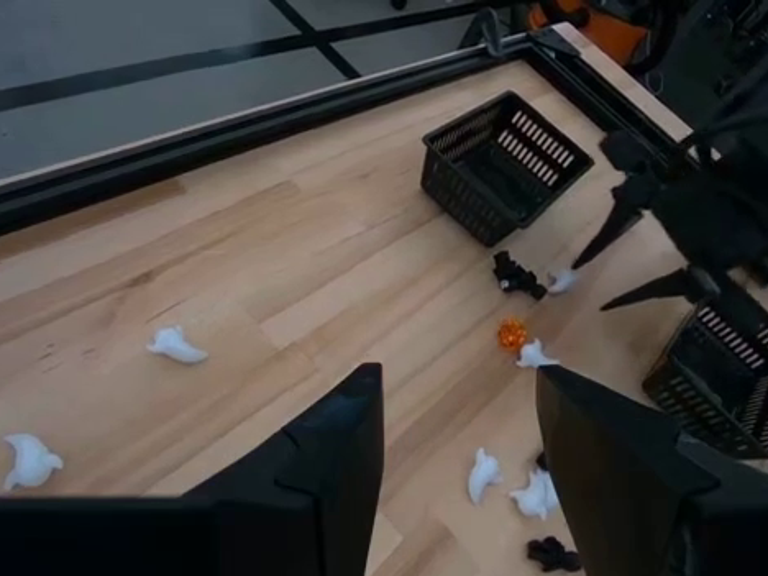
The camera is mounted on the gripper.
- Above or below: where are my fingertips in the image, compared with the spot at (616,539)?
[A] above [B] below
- [A] above
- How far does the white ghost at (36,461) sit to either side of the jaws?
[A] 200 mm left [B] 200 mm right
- [A] 200 mm left
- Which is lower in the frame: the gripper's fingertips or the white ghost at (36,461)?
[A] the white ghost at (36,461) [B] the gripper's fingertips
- [A] the white ghost at (36,461)
